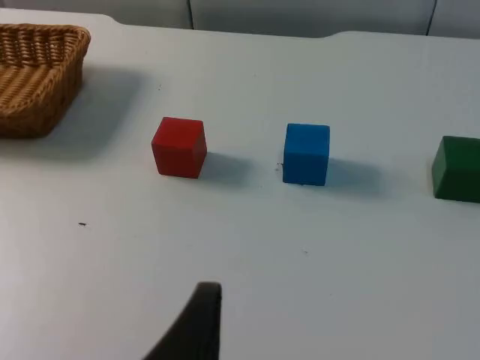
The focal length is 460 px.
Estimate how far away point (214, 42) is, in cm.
75.0
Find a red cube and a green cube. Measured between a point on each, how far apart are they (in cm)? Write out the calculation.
Red cube: at (179, 146), depth ≈ 51.1 cm
Green cube: at (455, 168), depth ≈ 47.2 cm
Offset in the image plane ≈ 28.9 cm
Depth offset = 51.1 - 47.2 = 3.9 cm
Total distance = √(offset in the image plane² + depth offset²) = √(28.9² + 3.9²) = 29.2 cm
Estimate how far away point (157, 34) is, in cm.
77.5
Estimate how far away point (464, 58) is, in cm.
68.1
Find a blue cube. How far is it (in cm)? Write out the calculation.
Pixel: (307, 154)
Opposite edges: (304, 184), (308, 124)
Apparent size = √((308 - 304)² + (184 - 124)²) = 60 px
True size ≈ 6.9 cm
Distance from the camera = focal length · true size / apparent size = 460 · 6.9 / 60 = 52.9 cm
